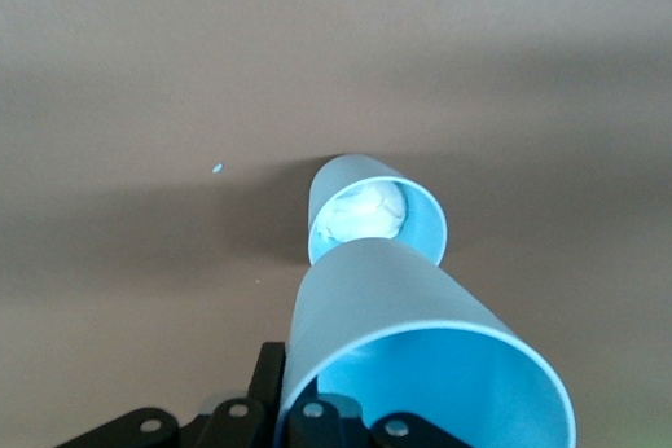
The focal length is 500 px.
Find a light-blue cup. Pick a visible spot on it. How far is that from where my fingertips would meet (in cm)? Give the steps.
Where the fingertips would meet: pixel (288, 390), depth ≈ 16.4 cm
Light-blue cup: pixel (466, 360), depth ≈ 17.3 cm
Forward = object depth - fingertip depth = 17.3 - 16.4 = 0.9 cm
Right of the fingertips ≈ 6.1 cm
Down from the fingertips ≈ -0.7 cm
Straight-line distance = √(forward² + right² + down²) = √(0.9² + 6.1² + (-0.7)²) = 6.2 cm
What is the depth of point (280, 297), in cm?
37.2
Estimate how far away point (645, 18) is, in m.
0.33
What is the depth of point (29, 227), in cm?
32.9
